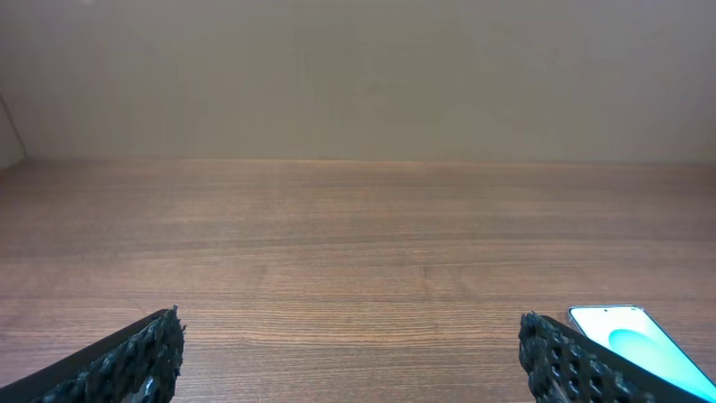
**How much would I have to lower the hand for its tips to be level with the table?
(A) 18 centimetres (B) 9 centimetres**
(A) 18 centimetres

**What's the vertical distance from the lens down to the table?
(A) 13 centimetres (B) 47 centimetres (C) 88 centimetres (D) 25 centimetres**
(D) 25 centimetres

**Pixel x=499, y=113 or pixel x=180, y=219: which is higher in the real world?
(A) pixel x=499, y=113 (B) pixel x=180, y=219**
(A) pixel x=499, y=113

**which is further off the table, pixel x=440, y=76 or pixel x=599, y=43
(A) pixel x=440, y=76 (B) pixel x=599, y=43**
(B) pixel x=599, y=43

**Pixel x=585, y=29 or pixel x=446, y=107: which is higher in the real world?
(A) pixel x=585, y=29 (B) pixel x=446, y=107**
(A) pixel x=585, y=29

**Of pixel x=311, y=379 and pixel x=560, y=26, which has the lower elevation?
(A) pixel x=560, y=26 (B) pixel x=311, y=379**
(B) pixel x=311, y=379

